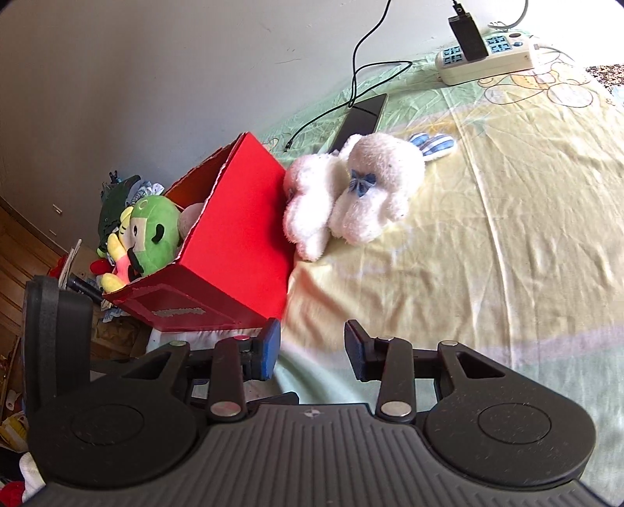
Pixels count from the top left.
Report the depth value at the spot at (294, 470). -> 4.0 cm
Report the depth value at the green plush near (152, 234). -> 33.4 cm
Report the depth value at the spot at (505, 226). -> 20.3 cm
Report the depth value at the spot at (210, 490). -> 3.3 cm
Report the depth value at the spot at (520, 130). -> 23.6 cm
